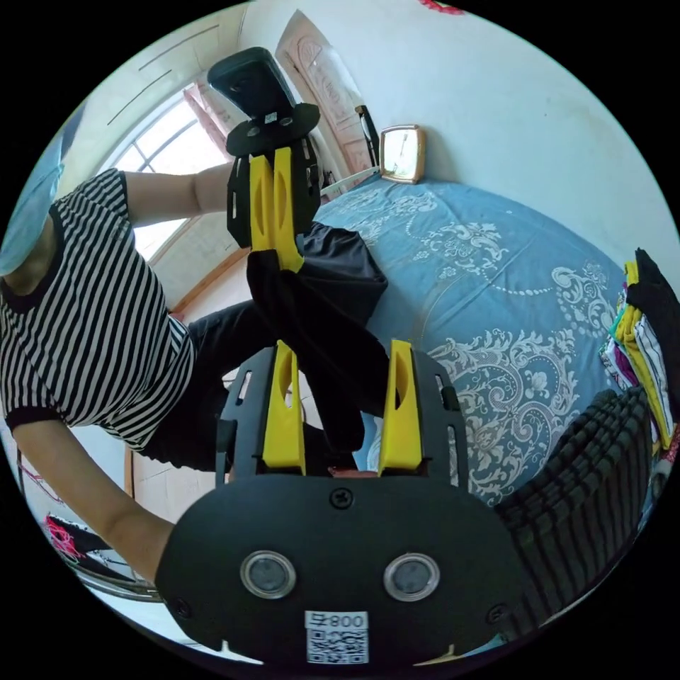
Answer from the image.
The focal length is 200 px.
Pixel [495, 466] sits 0.251 metres from the camera.
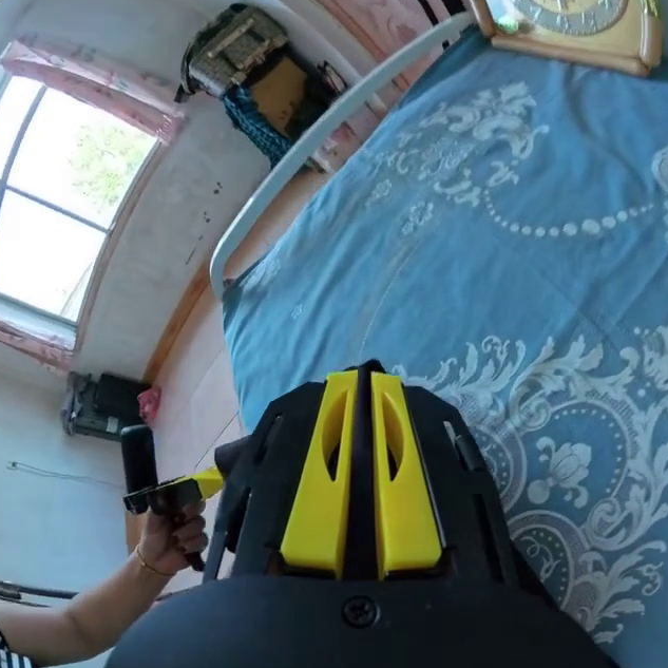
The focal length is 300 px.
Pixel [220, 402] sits 2.138 metres from the camera.
